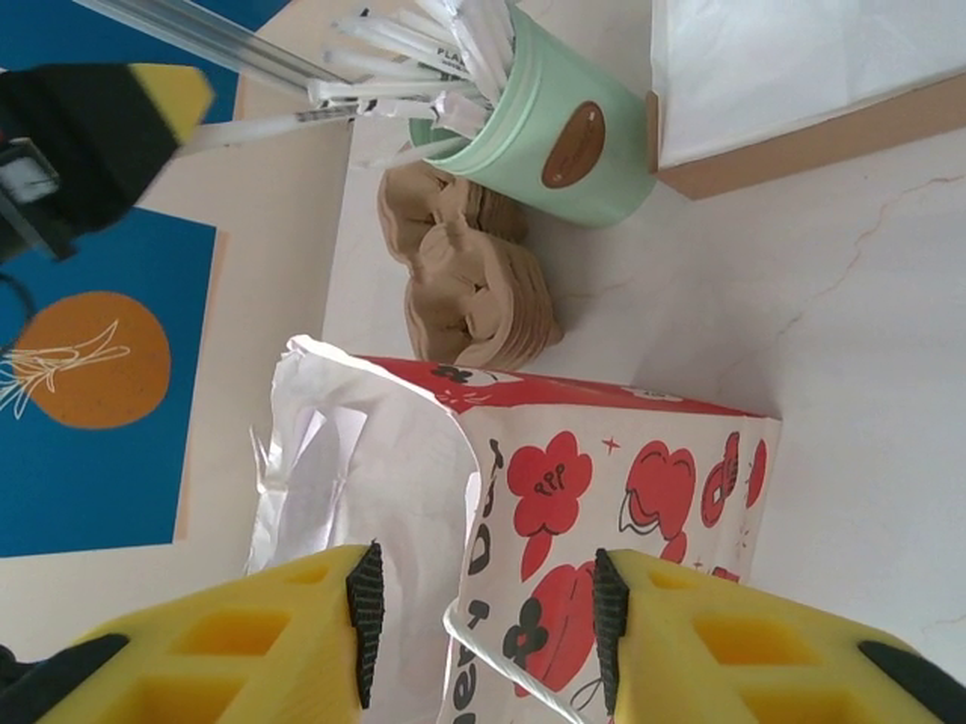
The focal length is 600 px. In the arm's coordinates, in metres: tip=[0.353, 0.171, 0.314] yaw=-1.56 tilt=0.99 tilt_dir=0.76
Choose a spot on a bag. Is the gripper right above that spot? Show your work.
Bag: pixel (578, 468)
Spot straight below the gripper: (918, 509)
Error right in the image ≈ -0.068 m
Error up in the image ≈ 0.019 m
Image right, in the arm's axes = (cos(yaw), sin(yaw)) = (cos(-1.56), sin(-1.56)) = (0.011, -1.000)
Image up, in the arm's axes = (-sin(yaw), cos(yaw)) = (1.000, 0.011)
Move = error right × image right + error up × image up = -0.068 × (0.011, -1.000) + 0.019 × (1.000, 0.011) = (0.018, 0.068) m
Goal = tip + move = (0.353, 0.171) + (0.018, 0.068) = (0.371, 0.239) m
Length of the move = √(0.018² + 0.068²) = 0.070 m
Lined up (within 0.02 m)? 0.070 ≥ 0.02, so no
